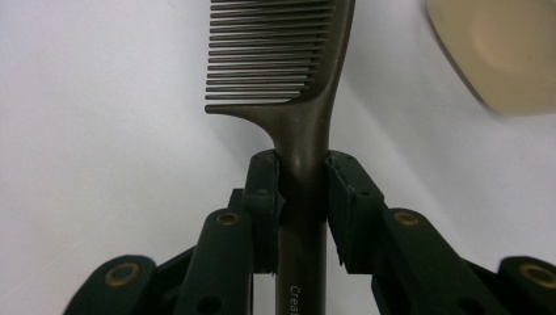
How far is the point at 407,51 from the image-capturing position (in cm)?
14.2

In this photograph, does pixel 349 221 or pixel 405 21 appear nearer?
pixel 349 221

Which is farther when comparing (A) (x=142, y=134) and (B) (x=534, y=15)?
(A) (x=142, y=134)

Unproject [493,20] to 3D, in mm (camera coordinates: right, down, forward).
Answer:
(82, -52, 107)

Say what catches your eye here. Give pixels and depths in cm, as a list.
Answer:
- comb (302, 131): 7.7 cm

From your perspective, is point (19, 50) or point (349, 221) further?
point (19, 50)

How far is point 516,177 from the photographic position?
0.470 ft

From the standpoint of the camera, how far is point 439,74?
0.143 m

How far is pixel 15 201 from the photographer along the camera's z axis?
13.9cm

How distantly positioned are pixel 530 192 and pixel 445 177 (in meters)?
0.044

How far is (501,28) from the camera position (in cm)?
10.7

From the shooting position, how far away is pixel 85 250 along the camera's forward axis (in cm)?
14.0

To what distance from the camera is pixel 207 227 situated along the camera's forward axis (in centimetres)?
6.6

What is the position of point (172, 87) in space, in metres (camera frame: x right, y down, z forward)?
(-0.052, -0.034, 0.140)

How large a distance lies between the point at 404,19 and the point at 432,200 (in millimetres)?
92

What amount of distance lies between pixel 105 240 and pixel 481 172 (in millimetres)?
191

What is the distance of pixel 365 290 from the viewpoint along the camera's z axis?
14.2cm

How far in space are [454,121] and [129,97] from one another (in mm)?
163
